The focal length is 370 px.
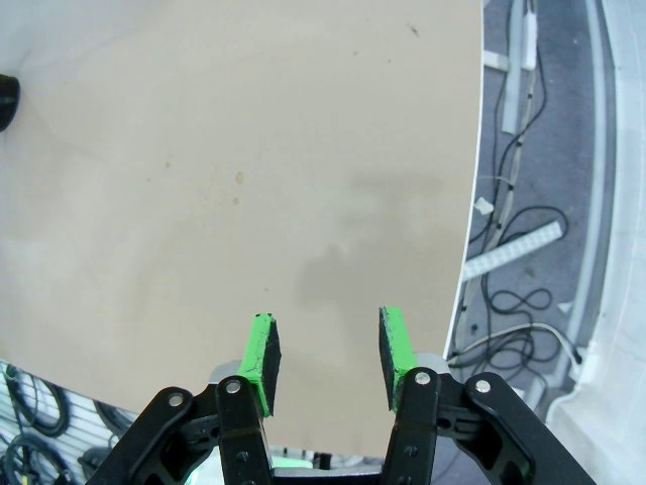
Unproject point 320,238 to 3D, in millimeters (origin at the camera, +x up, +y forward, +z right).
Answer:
(10, 345, -3)

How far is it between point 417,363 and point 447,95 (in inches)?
11.51

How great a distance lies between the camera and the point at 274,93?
12.86 inches

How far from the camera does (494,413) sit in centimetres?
9.0

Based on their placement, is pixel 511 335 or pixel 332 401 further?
pixel 511 335

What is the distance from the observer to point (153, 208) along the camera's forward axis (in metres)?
0.345

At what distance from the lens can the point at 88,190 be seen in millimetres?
344

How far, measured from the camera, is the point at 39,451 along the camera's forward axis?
0.564 meters

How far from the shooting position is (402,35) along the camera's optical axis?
1.032 ft

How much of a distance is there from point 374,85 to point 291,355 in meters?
0.279

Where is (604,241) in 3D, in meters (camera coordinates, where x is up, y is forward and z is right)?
(0.030, 1.150, 1.111)

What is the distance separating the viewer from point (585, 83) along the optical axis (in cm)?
107.5

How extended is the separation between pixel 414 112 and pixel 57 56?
0.433 meters

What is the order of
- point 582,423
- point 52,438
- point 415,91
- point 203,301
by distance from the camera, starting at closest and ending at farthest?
point 415,91 < point 203,301 < point 52,438 < point 582,423

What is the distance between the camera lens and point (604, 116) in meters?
1.084

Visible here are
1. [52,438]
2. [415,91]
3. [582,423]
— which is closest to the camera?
[415,91]

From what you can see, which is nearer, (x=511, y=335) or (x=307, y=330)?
(x=307, y=330)

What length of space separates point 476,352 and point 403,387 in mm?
1308

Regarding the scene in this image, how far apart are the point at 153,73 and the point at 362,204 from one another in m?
0.259

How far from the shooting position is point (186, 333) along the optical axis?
0.363 meters

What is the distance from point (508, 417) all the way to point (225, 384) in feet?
0.283

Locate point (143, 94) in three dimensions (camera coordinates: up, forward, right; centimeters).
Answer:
(16.3, 32.9, -18.9)

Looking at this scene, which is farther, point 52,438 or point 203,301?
point 52,438
